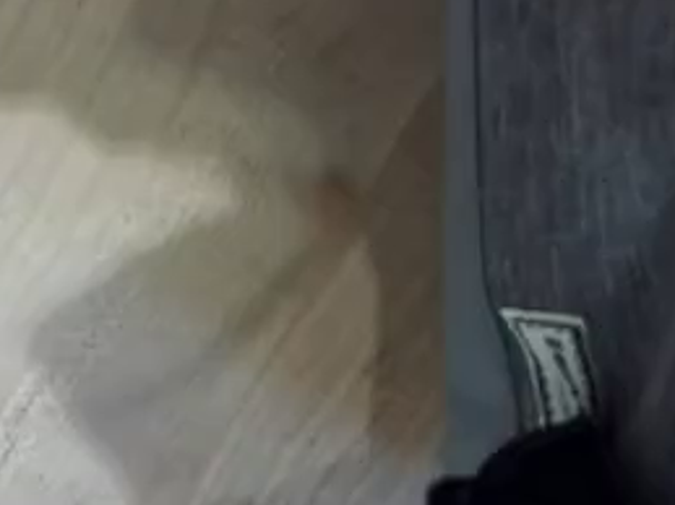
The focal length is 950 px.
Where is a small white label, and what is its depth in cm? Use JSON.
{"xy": [551, 334], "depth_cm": 18.4}
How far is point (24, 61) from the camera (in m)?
0.204
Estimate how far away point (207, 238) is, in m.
0.220
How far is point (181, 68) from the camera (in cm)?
21.2
